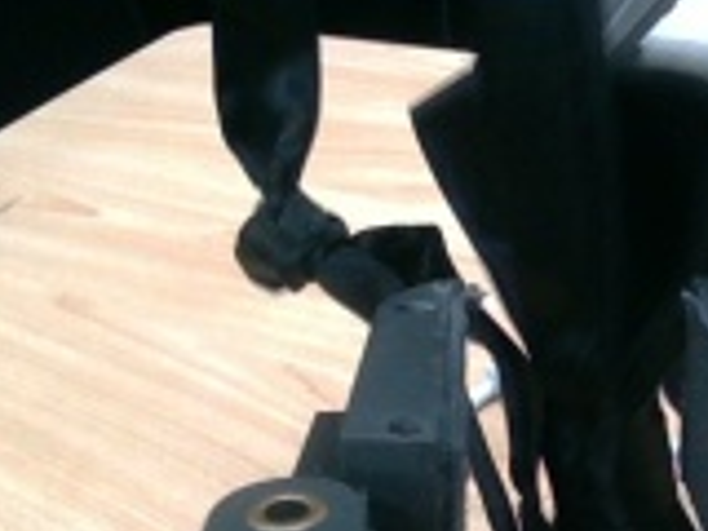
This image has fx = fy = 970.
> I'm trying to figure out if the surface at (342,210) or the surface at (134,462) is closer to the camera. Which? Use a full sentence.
For the surface at (342,210) versus the surface at (134,462), closer to the camera is the surface at (134,462).
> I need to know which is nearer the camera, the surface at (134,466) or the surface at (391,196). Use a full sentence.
Between the surface at (134,466) and the surface at (391,196), the one that comes first in depth is the surface at (134,466).
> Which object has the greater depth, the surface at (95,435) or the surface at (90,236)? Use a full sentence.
Between the surface at (95,435) and the surface at (90,236), the greater distance from the camera belongs to the surface at (90,236).
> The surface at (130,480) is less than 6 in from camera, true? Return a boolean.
false
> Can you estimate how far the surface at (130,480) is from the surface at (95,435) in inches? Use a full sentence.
Measured in 3D, the distance from the surface at (95,435) to the surface at (130,480) is 1.1 in.
